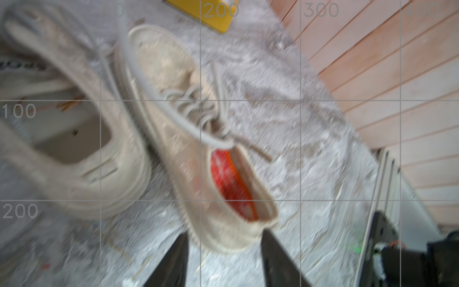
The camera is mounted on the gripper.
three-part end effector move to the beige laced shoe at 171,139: 1.8 inches left, then 1.2 inches up, then 2.6 inches forward
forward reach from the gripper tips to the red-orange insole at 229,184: 2.1 inches
